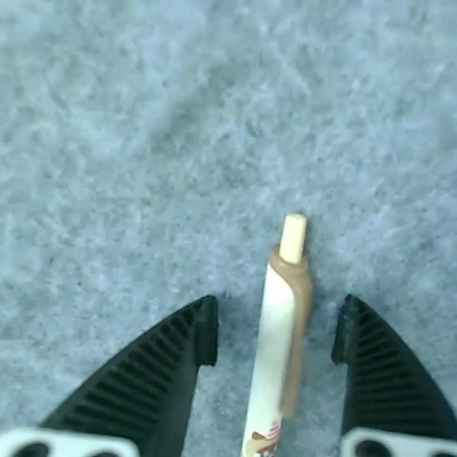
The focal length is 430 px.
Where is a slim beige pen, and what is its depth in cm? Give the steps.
Location: (280, 325)
Edges: (258, 333), (303, 339)
Size in the image = √((303 − 258)² + (339 − 333)²) = 45 px
Actual size ≈ 1.3 cm
Depth = focal length × actual size / size in the image = 430 × 1.3 / 45 = 12.4 cm
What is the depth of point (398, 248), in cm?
11.3
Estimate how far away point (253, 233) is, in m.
0.111
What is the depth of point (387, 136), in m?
0.100
